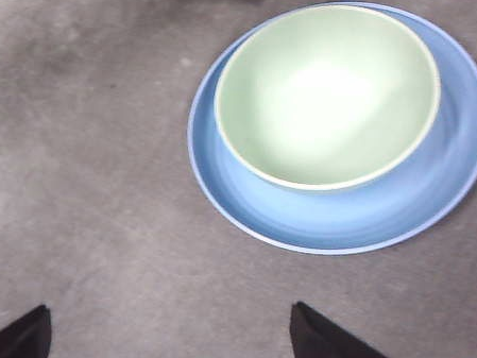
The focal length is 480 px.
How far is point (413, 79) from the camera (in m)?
0.314
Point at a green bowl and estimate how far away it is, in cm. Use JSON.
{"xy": [327, 97], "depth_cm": 37.2}
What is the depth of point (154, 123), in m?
0.406
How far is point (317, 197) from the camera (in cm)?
34.4
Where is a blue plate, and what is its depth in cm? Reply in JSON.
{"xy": [375, 216], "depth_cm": 32.4}
